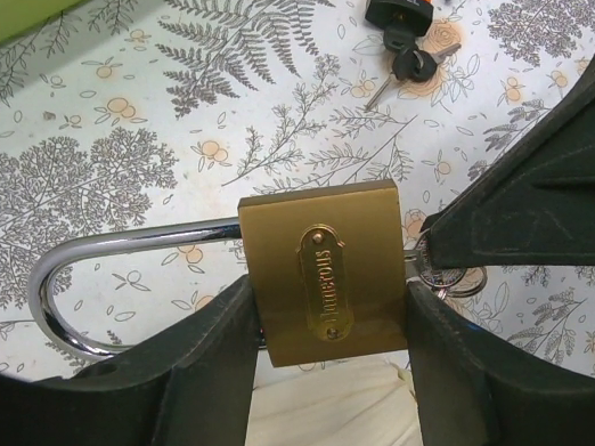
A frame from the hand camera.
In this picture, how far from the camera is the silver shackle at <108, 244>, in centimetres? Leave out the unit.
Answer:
14.9
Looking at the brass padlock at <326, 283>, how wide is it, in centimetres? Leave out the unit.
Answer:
4.5
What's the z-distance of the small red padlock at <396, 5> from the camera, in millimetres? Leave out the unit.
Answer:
299
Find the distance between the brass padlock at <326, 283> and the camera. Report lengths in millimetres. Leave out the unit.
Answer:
134
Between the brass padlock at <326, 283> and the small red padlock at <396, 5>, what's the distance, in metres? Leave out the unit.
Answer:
0.240
